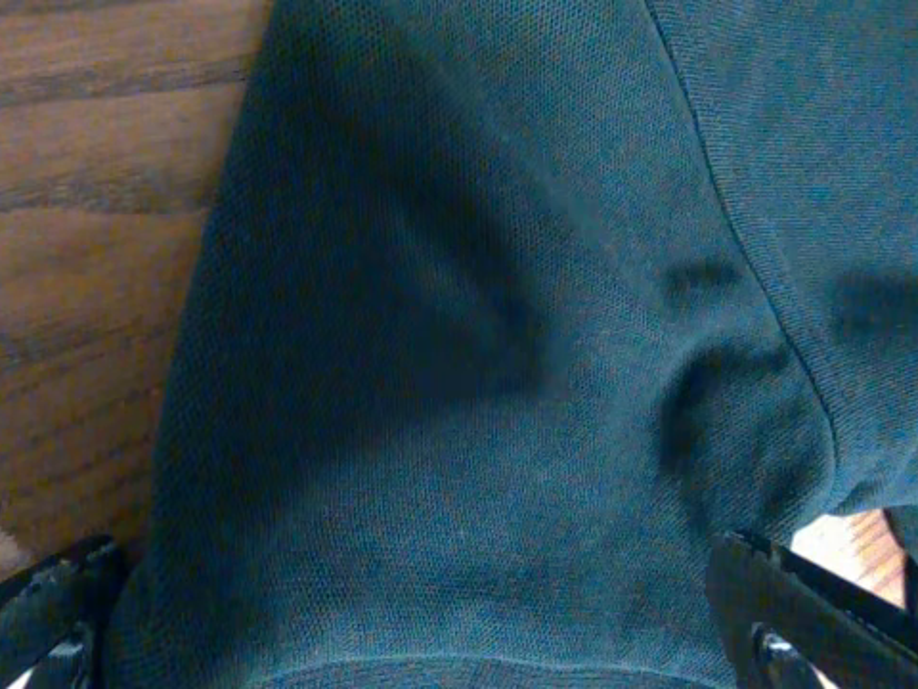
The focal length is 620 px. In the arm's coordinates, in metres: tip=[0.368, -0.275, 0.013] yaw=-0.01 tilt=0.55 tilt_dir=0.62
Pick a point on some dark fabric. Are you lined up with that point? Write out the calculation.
Dark fabric: at (609, 305)
Spot straight below the gripper: (370, 521)
Offset right in the image ~ 0.054 m
Offset up in the image ~ 0.038 m
Image right, in the arm's axes = (cos(yaw), sin(yaw)) = (cos(-0.01), sin(-0.01)) = (1.000, -0.010)
Image up, in the arm's axes = (-sin(yaw), cos(yaw)) = (0.010, 1.000)
Move = offset right * image right + offset up * image up = 0.054 * (1.000, -0.010) + 0.038 * (0.010, 1.000) = (0.054, 0.037) m
New position = tip + move = (0.368, -0.275) + (0.054, 0.037) = (0.422, -0.238) m
Length of the move = sqrt(0.054**2 + 0.037**2) = 0.065 m
Lined up (within 0.02 m)? 0.065 >= 0.02, so no
